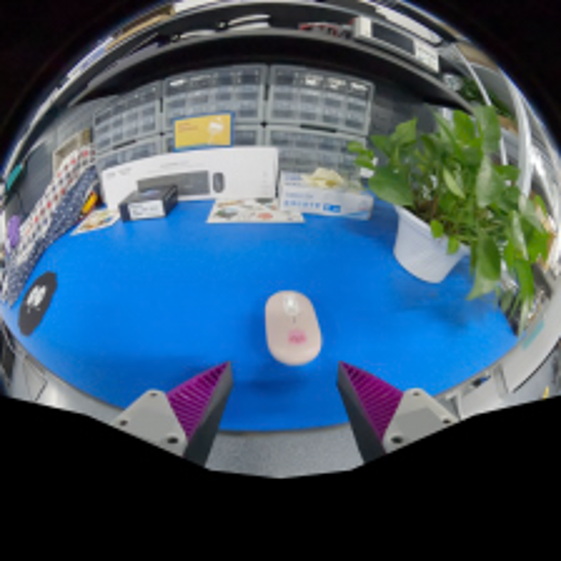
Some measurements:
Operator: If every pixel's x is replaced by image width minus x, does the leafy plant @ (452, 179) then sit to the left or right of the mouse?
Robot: left
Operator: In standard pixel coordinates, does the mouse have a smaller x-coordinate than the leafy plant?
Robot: yes
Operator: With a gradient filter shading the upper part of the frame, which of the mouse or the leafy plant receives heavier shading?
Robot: the leafy plant
